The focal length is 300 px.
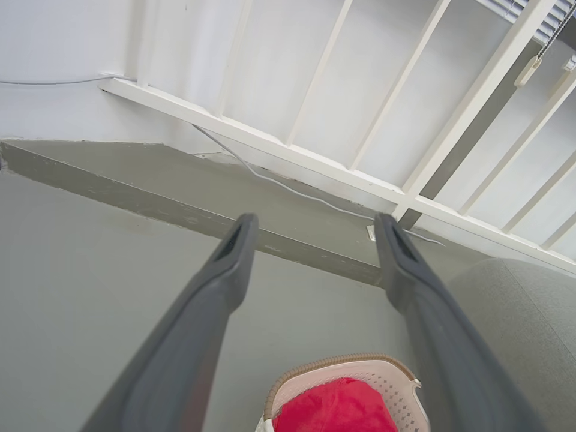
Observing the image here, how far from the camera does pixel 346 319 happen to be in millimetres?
732

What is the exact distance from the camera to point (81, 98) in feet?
2.274

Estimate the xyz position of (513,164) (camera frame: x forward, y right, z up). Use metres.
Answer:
(0.923, 0.755, 0.172)

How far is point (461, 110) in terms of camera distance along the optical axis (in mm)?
710

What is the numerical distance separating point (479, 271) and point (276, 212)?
526mm

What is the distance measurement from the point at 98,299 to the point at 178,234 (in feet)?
0.767

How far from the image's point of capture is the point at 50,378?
44.2 cm

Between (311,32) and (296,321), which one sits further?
(311,32)

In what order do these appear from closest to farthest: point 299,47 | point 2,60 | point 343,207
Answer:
1. point 2,60
2. point 299,47
3. point 343,207

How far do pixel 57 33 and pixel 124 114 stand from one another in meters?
0.227

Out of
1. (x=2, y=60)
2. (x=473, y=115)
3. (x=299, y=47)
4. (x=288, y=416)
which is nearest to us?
(x=288, y=416)

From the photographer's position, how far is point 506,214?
1011mm

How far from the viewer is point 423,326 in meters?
0.070

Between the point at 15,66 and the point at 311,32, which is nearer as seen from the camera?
the point at 15,66

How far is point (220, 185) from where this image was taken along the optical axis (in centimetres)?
84.8

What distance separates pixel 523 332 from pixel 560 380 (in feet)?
0.291

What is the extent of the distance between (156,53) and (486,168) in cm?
108.7

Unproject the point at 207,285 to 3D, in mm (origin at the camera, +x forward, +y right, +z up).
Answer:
(82, -22, -19)

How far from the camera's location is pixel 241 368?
1.825 ft

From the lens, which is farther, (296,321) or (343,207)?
(343,207)

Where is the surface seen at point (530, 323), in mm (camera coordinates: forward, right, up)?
(484, 424, -190)

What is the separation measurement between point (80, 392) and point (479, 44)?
125.0 centimetres

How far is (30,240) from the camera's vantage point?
0.595m
